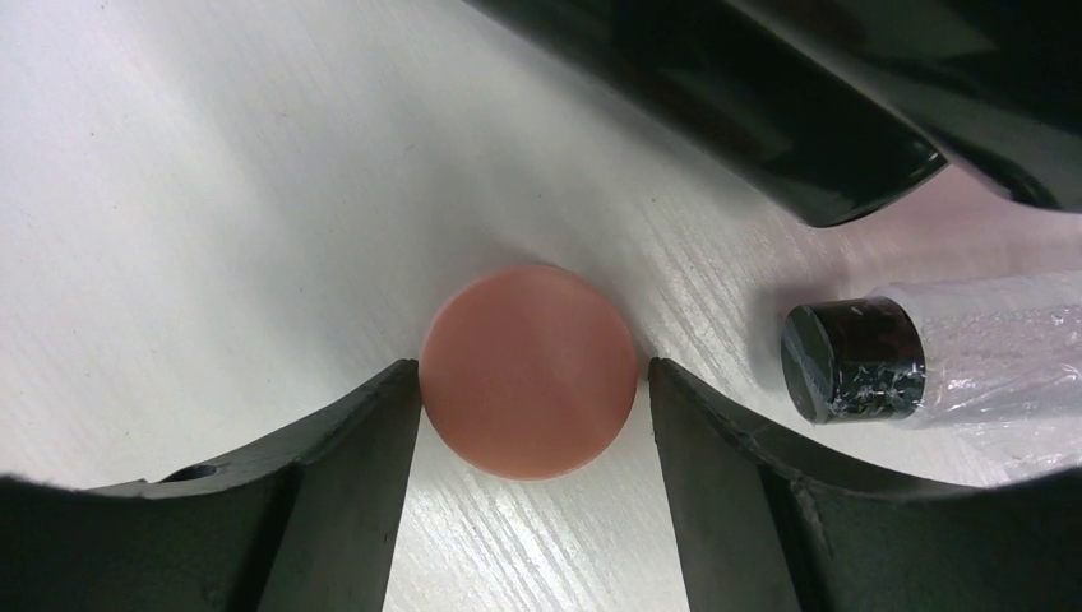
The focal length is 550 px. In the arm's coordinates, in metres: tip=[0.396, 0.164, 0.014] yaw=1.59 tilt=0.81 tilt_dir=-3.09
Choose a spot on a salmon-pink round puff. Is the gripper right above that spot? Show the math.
Salmon-pink round puff: pixel (530, 370)
Where the gripper would land: (532, 369)
Offset right in the picture ≈ 0.000 m
Offset up in the picture ≈ 0.002 m
Picture right, in the arm's axes = (cos(yaw), sin(yaw)) = (cos(1.59), sin(1.59)) = (-0.019, 1.000)
Picture up, in the arm's axes = (-sin(yaw), cos(yaw)) = (-1.000, -0.019)
Move = offset right * picture right + offset up * picture up = 0.000 * (-0.019, 1.000) + 0.002 * (-1.000, -0.019) = (-0.002, 0.000) m
New position = tip + move = (0.396, 0.164) + (-0.002, 0.000) = (0.394, 0.164) m
Length of the move = sqrt((-0.002)^2 + 0.000^2) = 0.002 m
Lined up (within 0.02 m)? 0.002 < 0.02, so yes
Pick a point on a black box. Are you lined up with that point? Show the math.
Black box: pixel (715, 89)
Where the gripper would land: (532, 369)
Offset right in the picture ≈ 0.035 m
Offset up in the picture ≈ 0.060 m
Picture right, in the arm's axes = (cos(yaw), sin(yaw)) = (cos(1.59), sin(1.59)) = (-0.019, 1.000)
Picture up, in the arm's axes = (-sin(yaw), cos(yaw)) = (-1.000, -0.019)
Move = offset right * picture right + offset up * picture up = 0.035 * (-0.019, 1.000) + 0.060 * (-1.000, -0.019) = (-0.061, 0.034) m
New position = tip + move = (0.396, 0.164) + (-0.061, 0.034) = (0.335, 0.198) m
Length of the move = sqrt((-0.061)^2 + 0.034^2) = 0.070 m
Lined up (within 0.02 m)? 0.070 >= 0.02, so no
